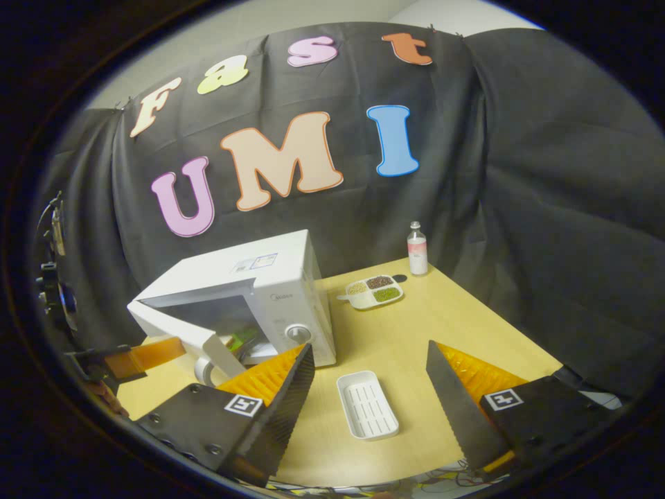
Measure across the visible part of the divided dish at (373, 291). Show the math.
Real size ~ 16.5 cm
Edge pixels: (346, 299), (399, 284)
Apparent size = sqrt((399 - 346)**2 + (299 - 284)**2) = 55 px
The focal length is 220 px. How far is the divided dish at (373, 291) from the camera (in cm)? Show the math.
Distance from the camera = focal length * real size / apparent size = 220 * 16.5 / 55 = 66.0 cm
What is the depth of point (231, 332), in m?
0.427
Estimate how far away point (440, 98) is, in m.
0.618
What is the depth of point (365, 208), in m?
0.742
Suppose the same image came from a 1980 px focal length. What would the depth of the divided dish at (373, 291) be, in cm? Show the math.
Distance from the camera = focal length * real size / apparent size = 1980 * 16.5 / 55 = 594.0 cm
